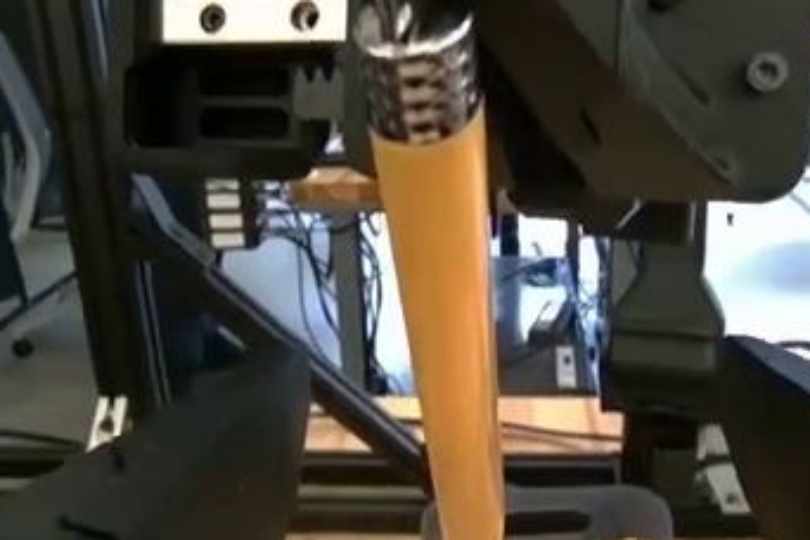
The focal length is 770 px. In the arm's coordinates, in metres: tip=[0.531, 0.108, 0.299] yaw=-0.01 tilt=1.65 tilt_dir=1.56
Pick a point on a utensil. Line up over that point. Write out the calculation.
Utensil: at (441, 304)
Going straight down, the gripper lands at: (532, 382)
Gap right in the image: about -0.011 m
Gap up in the image: about -0.024 m, after correcting for the viewing angle (in raw pixels, the point is above the landing spot)
Image right, in the arm's axes = (cos(yaw), sin(yaw)) = (cos(-0.01), sin(-0.01)) = (1.000, -0.010)
Image up, in the arm's axes = (-sin(yaw), cos(yaw)) = (0.010, 1.000)
Move = gap right * image right + gap up * image up = -0.011 * (1.000, -0.010) + (-0.024) * (0.010, 1.000) = (-0.011, -0.024) m
Goal = tip + move = (0.531, 0.108) + (-0.011, -0.024) = (0.520, 0.084) m
Length of the move = sqrt((-0.011)^2 + (-0.024)^2) = 0.026 m
Lined up before moving (within 0.02 m)? 0.026 >= 0.02, so no
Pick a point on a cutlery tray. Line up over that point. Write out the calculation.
Cutlery tray: at (638, 517)
Going straight down, the gripper lands at: (532, 382)
Gap right in the image: about 0.078 m
Gap up in the image: about 0.295 m, after correcting for the viewing angle (in raw pixels, the point is below the landing spot)
Image right, in the arm's axes = (cos(yaw), sin(yaw)) = (cos(-0.01), sin(-0.01)) = (1.000, -0.010)
Image up, in the arm's axes = (-sin(yaw), cos(yaw)) = (0.010, 1.000)
Move = gap right * image right + gap up * image up = 0.078 * (1.000, -0.010) + 0.295 * (0.010, 1.000) = (0.081, 0.294) m
Goal = tip + move = (0.531, 0.108) + (0.081, 0.294) = (0.612, 0.402) m
Length of the move = sqrt(0.081^2 + 0.294^2) = 0.305 m
Lined up before moving (within 0.02 m)? 0.305 >= 0.02, so no
